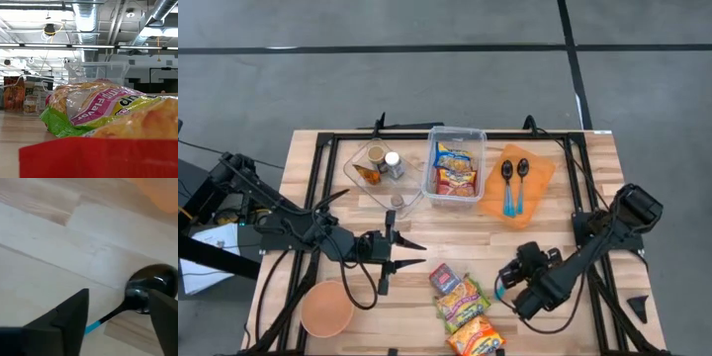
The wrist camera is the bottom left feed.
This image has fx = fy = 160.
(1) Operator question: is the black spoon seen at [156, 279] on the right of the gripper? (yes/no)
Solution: Yes.
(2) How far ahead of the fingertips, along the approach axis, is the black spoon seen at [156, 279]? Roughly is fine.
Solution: Roughly 4cm.
